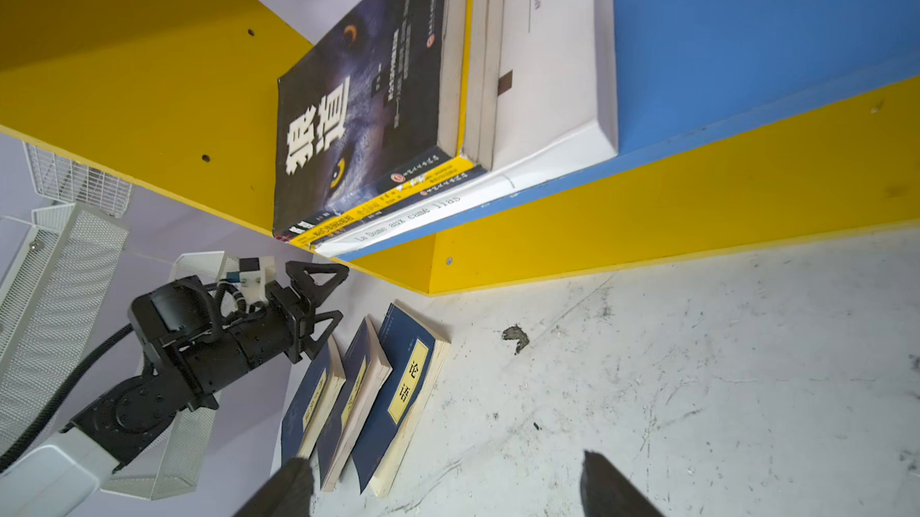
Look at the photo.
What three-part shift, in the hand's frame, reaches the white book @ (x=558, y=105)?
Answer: 5.9 cm to the right, then 8.1 cm up, then 12.3 cm forward.
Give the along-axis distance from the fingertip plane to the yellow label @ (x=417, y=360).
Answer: 26.4 cm.
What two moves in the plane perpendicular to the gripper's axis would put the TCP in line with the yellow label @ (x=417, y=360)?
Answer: 2.4 cm to the left, then 18.3 cm down.
